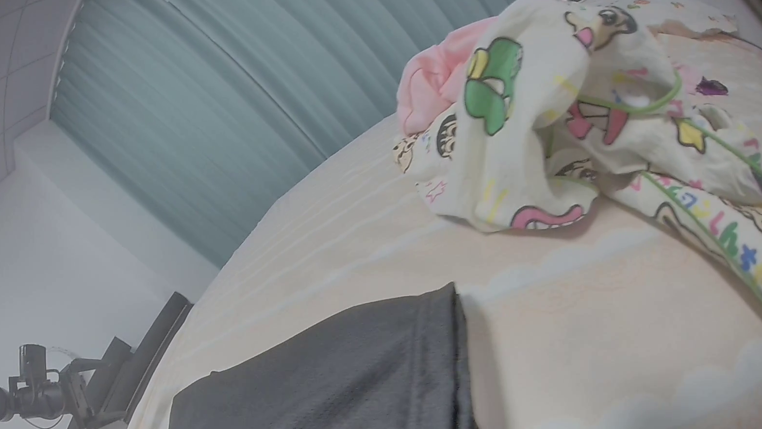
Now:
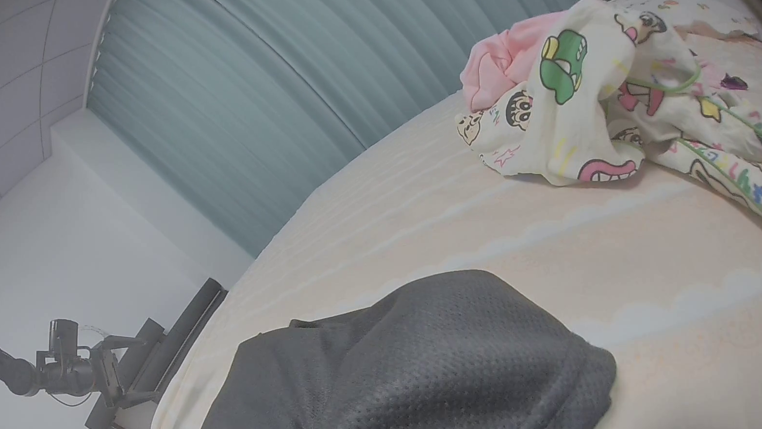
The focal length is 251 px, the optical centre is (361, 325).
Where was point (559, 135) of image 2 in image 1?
[488, 175]
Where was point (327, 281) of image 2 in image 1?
[264, 323]
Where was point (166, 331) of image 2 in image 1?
[133, 349]
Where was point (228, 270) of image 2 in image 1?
[193, 283]
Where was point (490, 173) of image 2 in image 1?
[424, 207]
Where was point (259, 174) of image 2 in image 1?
[222, 185]
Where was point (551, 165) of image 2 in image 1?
[478, 210]
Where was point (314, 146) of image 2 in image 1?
[276, 156]
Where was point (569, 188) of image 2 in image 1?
[501, 236]
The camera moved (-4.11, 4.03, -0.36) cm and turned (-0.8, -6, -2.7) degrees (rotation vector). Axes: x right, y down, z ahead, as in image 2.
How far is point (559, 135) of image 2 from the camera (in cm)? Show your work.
In image 1: (488, 175)
Lens distortion: too large to triangulate
Depth by eye ≈ 10.5 cm
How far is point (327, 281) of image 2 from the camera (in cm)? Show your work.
In image 1: (264, 323)
Lens distortion: small
Without the rotation = (264, 323) rotated by (0.8, 6, 2.7) degrees = (293, 316)
Parallax in y = 316 - 281 = 35 px
Pixels from centre = 316 - 325 = -9 px
Depth = (focal length · move down - pixels from centre · move ahead) / parallax = (251 · 4.03 - (-9) · (-0.36)) / 35 = (1011.53 - 3.24) / 35 = 1008.29 / 35 = 28.8 cm
